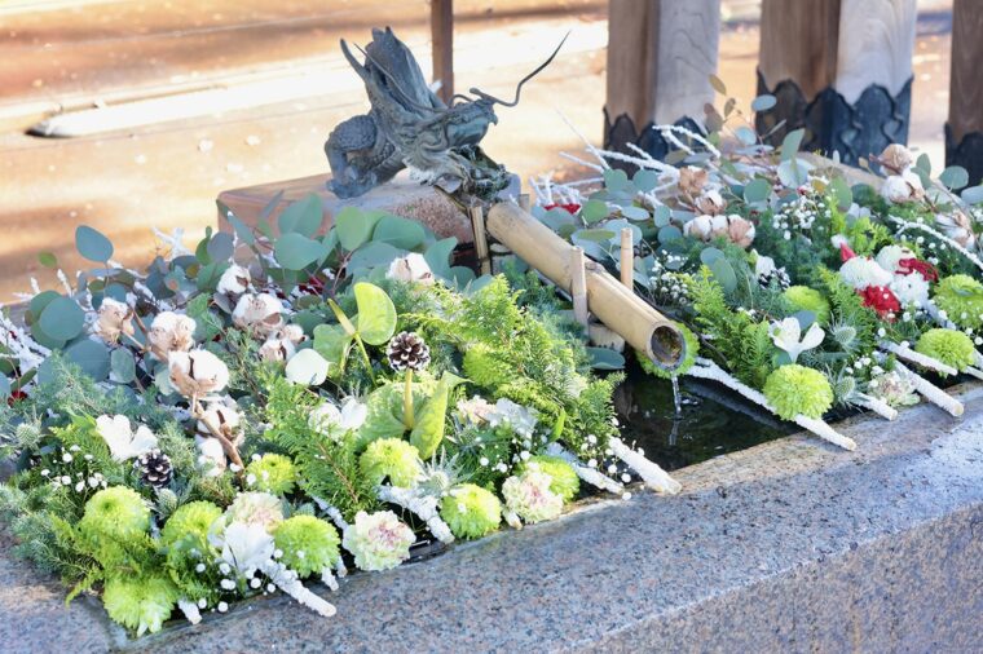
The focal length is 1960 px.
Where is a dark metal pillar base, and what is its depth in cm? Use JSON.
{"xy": [838, 119], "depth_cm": 324.5}
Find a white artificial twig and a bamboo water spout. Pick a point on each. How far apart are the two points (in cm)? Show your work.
White artificial twig: at (762, 401), depth ~ 209.5 cm
Bamboo water spout: at (598, 284), depth ~ 211.9 cm
Gap across the image ~ 21.4 cm
Depth gap = 211.9 - 209.5 = 2.4 cm
Distance = sqrt(gap across the image**2 + depth gap**2) = sqrt(21.4**2 + 2.4**2) = 21.5 cm
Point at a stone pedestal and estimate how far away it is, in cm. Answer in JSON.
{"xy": [377, 198], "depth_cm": 240.2}
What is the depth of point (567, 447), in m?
1.981
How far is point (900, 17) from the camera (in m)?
3.187
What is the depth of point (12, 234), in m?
4.102
